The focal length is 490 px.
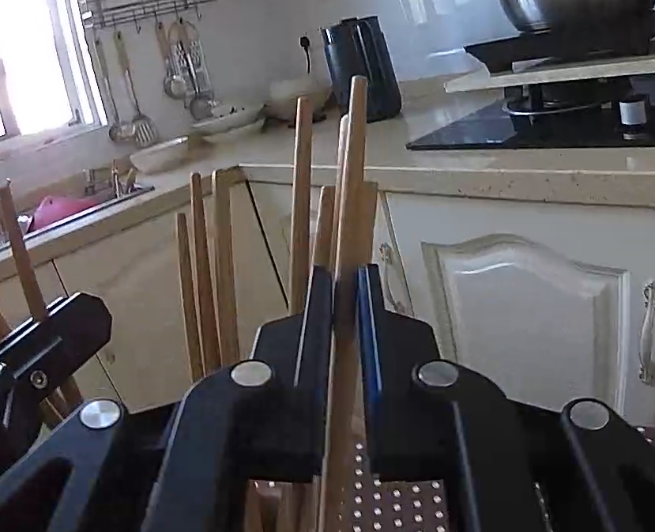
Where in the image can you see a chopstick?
(351, 160)

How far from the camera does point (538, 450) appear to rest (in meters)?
0.070

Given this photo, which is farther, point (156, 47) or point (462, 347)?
point (156, 47)

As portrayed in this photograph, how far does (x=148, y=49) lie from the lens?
4.380 feet

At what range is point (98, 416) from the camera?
0.070m

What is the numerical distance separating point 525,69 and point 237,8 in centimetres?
119.9

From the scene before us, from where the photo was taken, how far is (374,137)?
0.857 m

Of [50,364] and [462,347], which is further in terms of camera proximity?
[462,347]

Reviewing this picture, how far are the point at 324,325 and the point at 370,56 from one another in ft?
3.252

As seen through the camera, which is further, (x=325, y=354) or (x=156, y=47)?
(x=156, y=47)

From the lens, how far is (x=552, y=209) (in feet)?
1.599

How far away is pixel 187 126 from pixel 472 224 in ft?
3.738

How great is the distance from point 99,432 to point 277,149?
1021 mm

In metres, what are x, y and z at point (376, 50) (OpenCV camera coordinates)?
(0.105, -0.461, 0.974)

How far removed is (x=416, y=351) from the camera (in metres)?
0.091

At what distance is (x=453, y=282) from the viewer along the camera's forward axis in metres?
0.671

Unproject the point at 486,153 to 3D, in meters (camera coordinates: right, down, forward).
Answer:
(0.202, -0.137, 0.585)

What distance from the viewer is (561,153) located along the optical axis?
49.8cm
